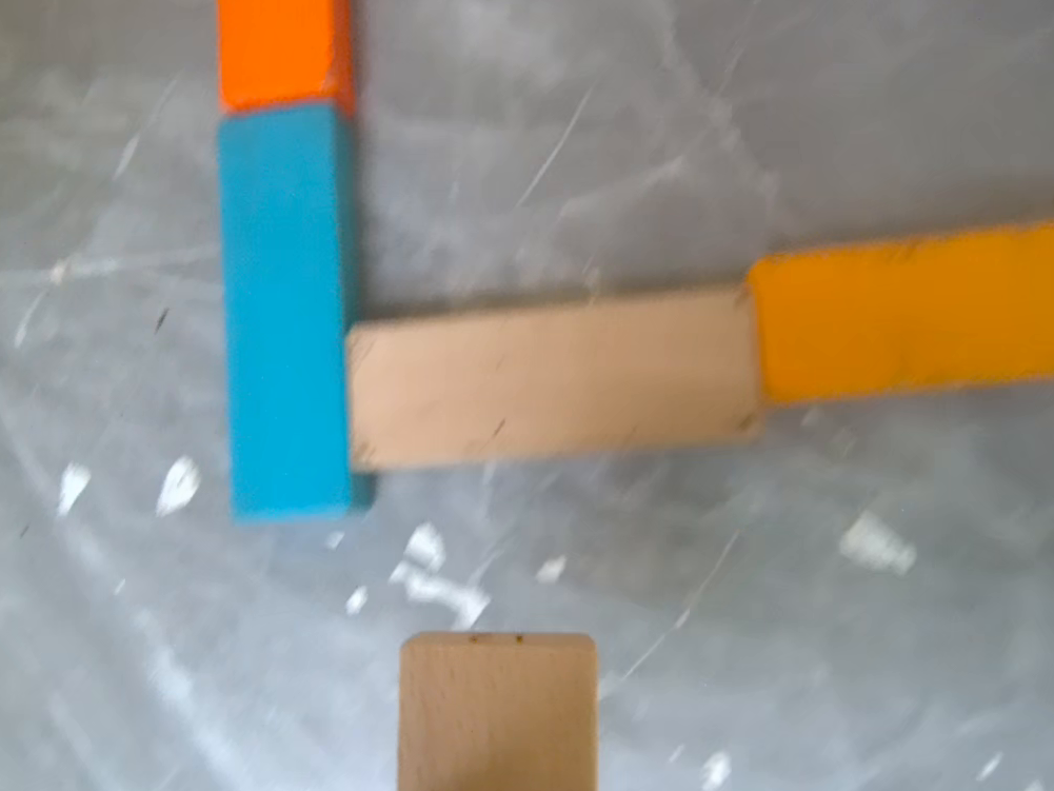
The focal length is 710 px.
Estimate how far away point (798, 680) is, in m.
0.161
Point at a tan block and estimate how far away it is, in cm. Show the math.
Location: (555, 381)
Endpoints: (350, 402), (759, 359)
Size in pixels = sqrt((759 - 350)^2 + (402 - 359)^2) = 411 px
Real size: about 9.0 cm
Depth = focal length * real size / size in pixels = 710 * 9.0 / 411 = 15.5 cm
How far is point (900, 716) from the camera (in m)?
0.157
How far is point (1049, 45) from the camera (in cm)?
16.1
